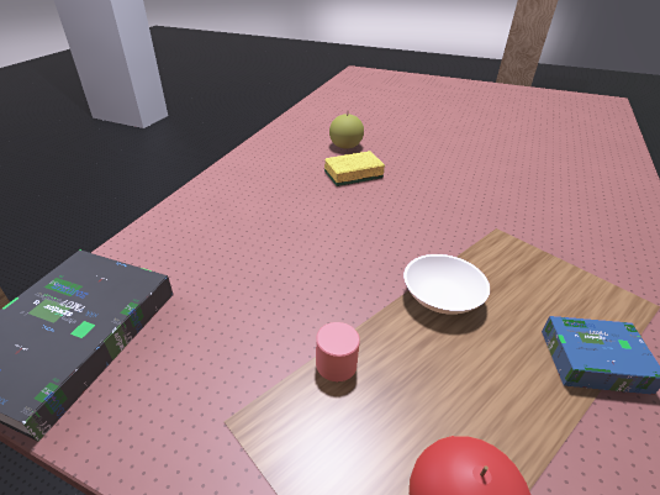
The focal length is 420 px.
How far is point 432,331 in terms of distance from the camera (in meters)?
0.467

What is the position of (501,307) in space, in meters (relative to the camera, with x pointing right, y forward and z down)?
(0.199, 0.499, 0.071)

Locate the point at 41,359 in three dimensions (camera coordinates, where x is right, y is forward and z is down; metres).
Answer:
(-0.275, 0.381, 0.107)

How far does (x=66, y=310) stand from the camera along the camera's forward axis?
431 millimetres

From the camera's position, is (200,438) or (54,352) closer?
(200,438)

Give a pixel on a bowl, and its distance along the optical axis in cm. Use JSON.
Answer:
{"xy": [445, 284], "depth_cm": 52.1}

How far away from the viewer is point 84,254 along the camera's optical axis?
50.5 centimetres

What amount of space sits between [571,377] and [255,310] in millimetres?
328

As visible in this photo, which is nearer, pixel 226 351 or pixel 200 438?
pixel 200 438

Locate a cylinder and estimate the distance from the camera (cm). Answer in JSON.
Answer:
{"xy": [337, 351], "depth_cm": 38.9}

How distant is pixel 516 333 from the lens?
468 millimetres

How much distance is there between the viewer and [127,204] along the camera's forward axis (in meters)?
2.050

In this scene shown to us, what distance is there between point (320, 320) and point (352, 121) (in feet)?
1.487

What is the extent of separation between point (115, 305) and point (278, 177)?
37.8 cm

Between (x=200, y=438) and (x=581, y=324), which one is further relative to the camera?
(x=581, y=324)

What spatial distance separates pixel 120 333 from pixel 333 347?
0.224 metres

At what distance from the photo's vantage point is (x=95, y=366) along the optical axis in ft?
1.305

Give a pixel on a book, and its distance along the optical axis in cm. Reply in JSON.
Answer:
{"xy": [49, 342], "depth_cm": 39.7}

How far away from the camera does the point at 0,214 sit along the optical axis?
195.2cm

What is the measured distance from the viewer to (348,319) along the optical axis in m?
0.478

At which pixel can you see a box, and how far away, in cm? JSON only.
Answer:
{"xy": [602, 356], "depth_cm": 41.6}
